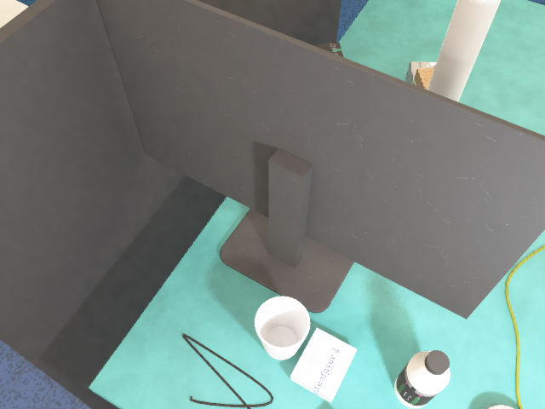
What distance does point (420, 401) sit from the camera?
0.747 meters

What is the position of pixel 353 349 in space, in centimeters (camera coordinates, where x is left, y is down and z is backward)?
(-12.8, 22.9, -80.4)

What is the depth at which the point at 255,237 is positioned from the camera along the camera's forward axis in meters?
0.938

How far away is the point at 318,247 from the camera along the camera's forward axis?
36.48 inches

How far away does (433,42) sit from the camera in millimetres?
1258

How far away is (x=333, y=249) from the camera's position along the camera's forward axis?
834 mm

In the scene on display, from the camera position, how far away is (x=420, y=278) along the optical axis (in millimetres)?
758

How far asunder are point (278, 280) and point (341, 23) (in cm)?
177.9

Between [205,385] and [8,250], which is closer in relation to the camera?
[8,250]

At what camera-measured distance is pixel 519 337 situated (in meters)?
0.840

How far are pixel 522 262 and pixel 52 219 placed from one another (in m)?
0.805

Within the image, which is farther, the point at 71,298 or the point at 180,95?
the point at 71,298

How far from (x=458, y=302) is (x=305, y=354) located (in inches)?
9.64

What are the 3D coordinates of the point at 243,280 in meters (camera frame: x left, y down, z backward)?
(0.052, 0.135, -0.900)

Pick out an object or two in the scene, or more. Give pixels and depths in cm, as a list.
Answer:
- box (323, 365): 79.0 cm
- monitor (332, 158): 65.9 cm

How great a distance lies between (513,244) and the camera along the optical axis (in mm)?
598

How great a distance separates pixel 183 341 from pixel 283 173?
344 mm

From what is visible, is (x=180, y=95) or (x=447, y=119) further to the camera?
(x=180, y=95)
